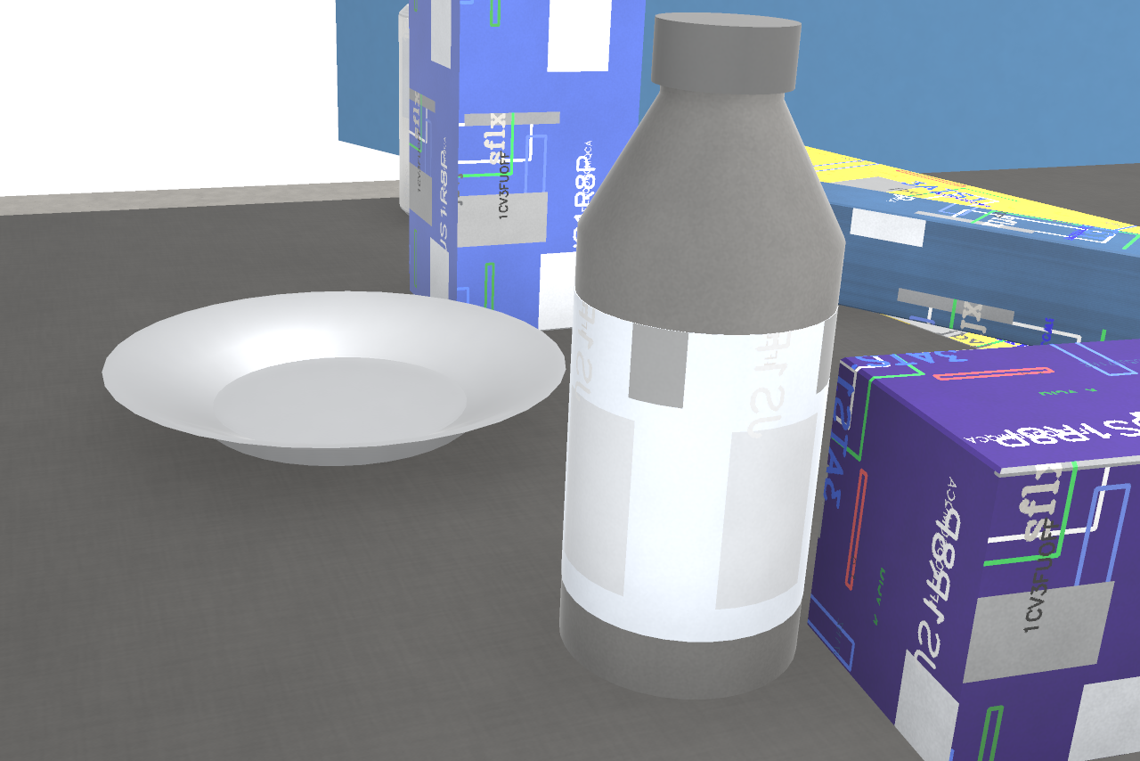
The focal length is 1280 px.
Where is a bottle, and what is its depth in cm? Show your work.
Location: (699, 373)
Endpoints: (571, 349), (831, 363)
Span in the image = sqrt((831 - 571)**2 + (363 - 349)**2) = 260 px
Physical span ~ 5.6 cm
Depth = focal length * physical span / span in the image = 1280 * 5.6 / 260 = 27.6 cm
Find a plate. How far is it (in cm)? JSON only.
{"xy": [334, 374], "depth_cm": 45.7}
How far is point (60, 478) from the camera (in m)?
0.379
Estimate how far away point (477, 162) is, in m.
0.488
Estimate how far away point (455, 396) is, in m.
0.442
